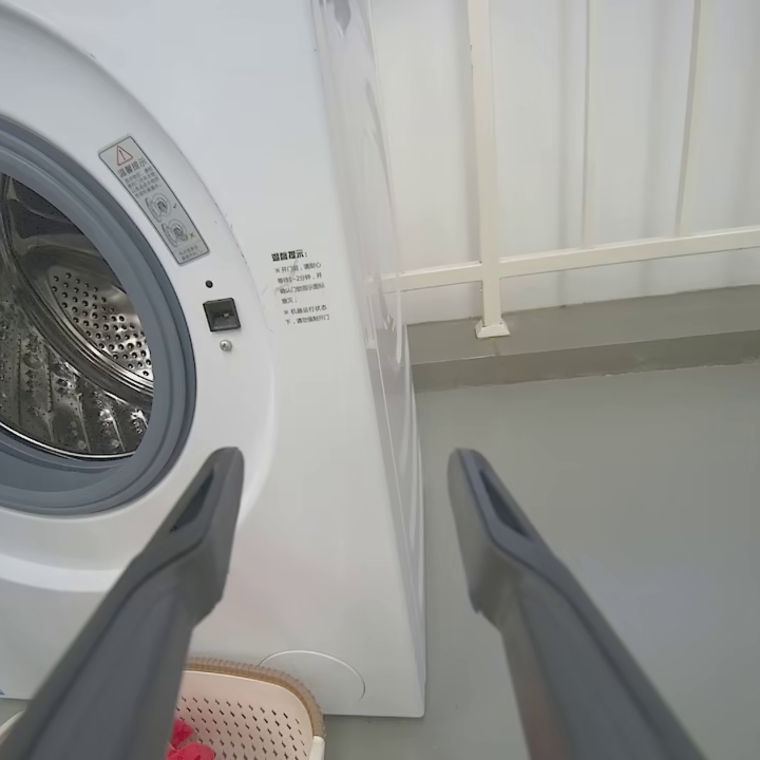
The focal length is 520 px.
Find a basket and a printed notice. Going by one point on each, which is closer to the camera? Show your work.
Basket: at (247, 705), depth ≈ 45.0 cm
Printed notice: at (125, 159), depth ≈ 30.6 cm
Depths: 30.6 < 45.0
Closer to the camera: printed notice
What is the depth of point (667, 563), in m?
0.63
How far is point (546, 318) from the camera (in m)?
1.19
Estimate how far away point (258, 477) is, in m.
0.38
